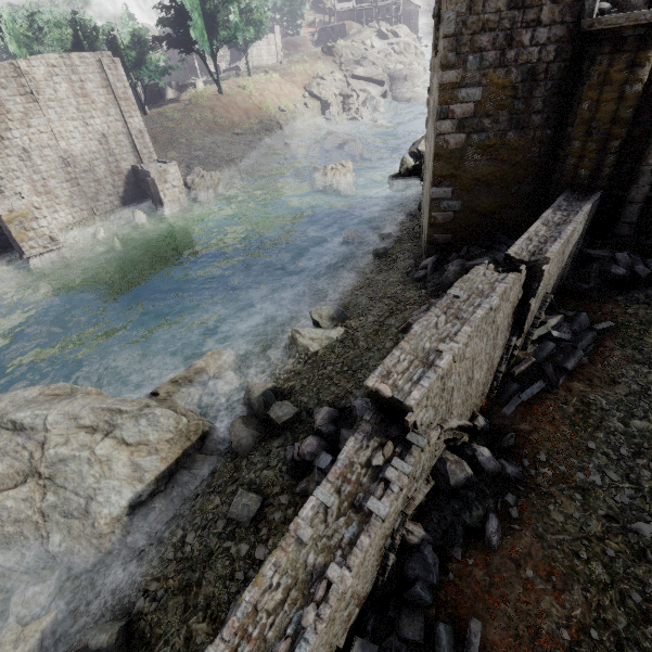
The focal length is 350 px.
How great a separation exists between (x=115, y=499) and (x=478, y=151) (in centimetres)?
1446

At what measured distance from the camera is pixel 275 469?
8376mm

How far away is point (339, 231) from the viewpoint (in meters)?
21.5

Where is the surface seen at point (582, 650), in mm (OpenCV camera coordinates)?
(3437, 4347, 4686)

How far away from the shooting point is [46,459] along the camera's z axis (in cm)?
860

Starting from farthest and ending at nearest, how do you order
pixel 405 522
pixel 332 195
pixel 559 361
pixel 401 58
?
pixel 401 58 > pixel 332 195 > pixel 559 361 > pixel 405 522

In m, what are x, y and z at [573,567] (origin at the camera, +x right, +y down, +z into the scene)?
(3.80, 3.71, 5.35)

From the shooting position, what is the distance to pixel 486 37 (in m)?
9.68

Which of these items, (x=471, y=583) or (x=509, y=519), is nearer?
(x=471, y=583)

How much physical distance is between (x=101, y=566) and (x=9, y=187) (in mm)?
25044

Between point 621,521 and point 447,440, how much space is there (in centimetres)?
286

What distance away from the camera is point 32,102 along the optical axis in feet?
70.8

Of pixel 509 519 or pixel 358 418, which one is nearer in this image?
pixel 509 519

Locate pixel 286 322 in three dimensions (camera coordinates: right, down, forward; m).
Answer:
(-1.64, -0.15, 14.63)

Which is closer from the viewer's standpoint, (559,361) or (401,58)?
(559,361)

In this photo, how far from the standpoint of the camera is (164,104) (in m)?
43.2

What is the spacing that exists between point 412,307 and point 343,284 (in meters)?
4.81

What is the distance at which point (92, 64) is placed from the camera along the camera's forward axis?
919 inches

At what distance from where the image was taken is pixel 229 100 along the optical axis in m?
42.5

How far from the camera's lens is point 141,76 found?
38186 millimetres

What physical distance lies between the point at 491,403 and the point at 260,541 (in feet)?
18.7

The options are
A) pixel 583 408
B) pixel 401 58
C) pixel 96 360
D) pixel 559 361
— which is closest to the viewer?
pixel 583 408

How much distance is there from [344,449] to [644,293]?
10.1 metres
